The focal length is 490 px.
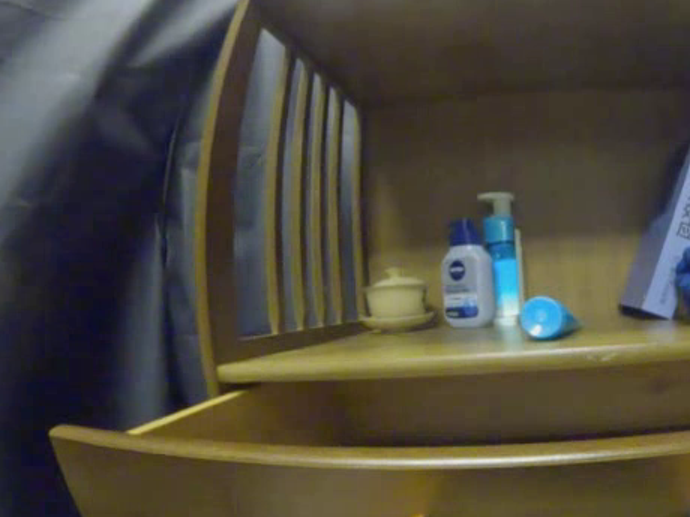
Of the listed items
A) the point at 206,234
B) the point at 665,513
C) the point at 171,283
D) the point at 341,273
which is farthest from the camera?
the point at 171,283

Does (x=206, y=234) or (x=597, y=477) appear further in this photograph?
(x=206, y=234)

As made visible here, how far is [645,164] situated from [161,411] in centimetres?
81.4

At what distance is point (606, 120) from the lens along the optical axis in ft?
1.935

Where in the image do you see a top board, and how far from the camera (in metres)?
(534,8), 0.421 metres

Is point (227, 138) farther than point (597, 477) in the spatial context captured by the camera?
Yes

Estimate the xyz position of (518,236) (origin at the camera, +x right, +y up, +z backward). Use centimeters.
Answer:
(20.6, 3.4, -56.8)

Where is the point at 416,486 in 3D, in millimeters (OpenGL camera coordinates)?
(18, -82, -140)

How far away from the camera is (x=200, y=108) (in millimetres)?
824

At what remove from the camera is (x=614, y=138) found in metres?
0.582

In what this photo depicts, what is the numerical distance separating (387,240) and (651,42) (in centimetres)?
44.5

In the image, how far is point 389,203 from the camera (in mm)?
681

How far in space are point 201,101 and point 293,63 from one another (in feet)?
1.272

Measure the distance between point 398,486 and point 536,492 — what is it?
0.045 meters

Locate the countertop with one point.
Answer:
(429, 351)

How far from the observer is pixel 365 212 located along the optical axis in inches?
27.20

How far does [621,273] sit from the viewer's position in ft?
1.805

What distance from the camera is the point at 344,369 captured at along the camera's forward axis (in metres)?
0.308

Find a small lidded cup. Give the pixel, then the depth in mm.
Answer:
(399, 298), 555 mm

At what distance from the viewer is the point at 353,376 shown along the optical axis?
0.302 metres
